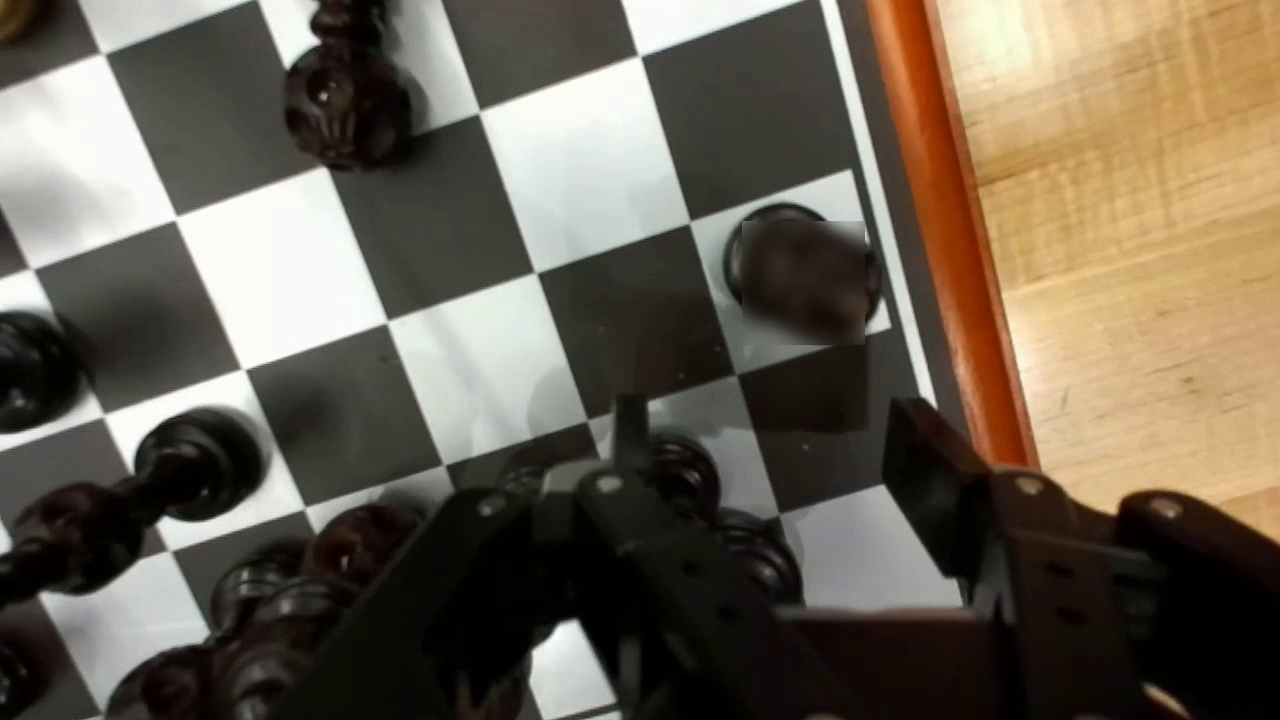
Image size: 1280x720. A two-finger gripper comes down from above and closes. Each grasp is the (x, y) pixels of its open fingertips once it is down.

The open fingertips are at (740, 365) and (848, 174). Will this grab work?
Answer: Yes

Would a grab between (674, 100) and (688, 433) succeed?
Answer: No

